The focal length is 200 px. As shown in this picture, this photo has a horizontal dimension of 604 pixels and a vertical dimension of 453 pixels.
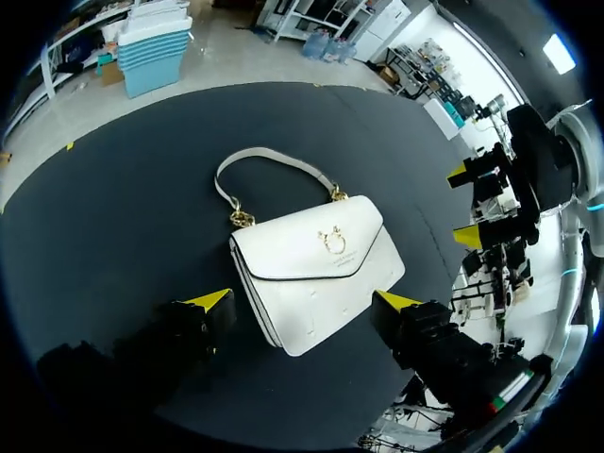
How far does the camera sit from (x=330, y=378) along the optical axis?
0.701 feet

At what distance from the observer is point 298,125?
346 mm

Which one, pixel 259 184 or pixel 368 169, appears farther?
pixel 368 169

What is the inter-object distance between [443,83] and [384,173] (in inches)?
205.74

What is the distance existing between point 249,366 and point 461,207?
0.931 m

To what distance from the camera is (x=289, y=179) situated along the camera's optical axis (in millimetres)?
292

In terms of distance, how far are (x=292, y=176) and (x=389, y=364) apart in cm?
36.0

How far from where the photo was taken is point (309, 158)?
326 mm

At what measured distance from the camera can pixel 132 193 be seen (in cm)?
18.2

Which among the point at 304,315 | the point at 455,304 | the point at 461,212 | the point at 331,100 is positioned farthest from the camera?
the point at 455,304

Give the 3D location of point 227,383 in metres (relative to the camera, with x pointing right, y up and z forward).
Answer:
(-0.084, -0.181, 0.162)

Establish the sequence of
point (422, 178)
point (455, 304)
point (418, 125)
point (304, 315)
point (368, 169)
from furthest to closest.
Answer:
point (455, 304)
point (418, 125)
point (422, 178)
point (368, 169)
point (304, 315)

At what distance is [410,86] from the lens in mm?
3530

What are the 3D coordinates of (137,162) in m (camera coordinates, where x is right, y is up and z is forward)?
(-0.224, 0.084, 0.194)

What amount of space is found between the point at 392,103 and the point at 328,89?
401 mm

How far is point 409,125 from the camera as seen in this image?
0.660 meters

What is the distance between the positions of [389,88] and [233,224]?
503.4 centimetres

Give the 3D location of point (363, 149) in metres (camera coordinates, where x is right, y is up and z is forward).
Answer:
(0.140, 0.169, 0.414)

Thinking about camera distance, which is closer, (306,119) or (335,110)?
(306,119)

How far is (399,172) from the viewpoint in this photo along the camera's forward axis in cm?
45.7

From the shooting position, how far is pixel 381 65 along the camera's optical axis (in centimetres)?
365.1

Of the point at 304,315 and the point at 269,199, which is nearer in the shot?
the point at 304,315

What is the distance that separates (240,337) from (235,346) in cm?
1.3
